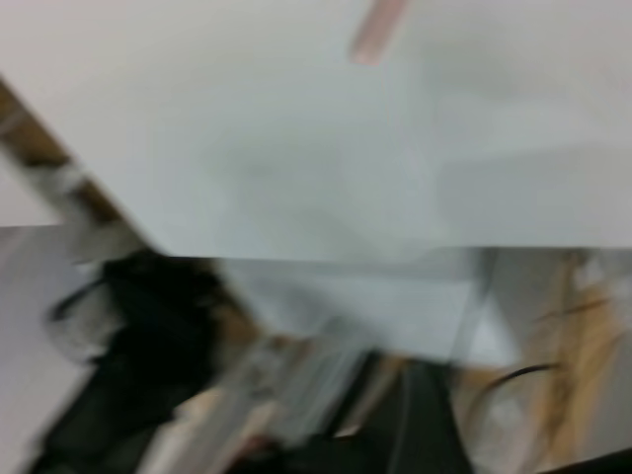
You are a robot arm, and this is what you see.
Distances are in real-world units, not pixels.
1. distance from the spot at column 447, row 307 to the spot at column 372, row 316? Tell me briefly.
I get 19.5cm.
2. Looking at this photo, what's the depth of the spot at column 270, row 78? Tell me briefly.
Roughly 44.9cm from the viewpoint.
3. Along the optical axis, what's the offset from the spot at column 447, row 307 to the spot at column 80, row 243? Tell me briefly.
The gap is 135.8cm.
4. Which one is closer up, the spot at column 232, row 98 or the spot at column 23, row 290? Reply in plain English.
The spot at column 232, row 98, by the look of it.
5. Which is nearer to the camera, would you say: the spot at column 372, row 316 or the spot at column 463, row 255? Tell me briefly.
The spot at column 463, row 255.
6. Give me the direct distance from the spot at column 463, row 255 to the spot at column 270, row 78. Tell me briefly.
It's about 60.3cm.
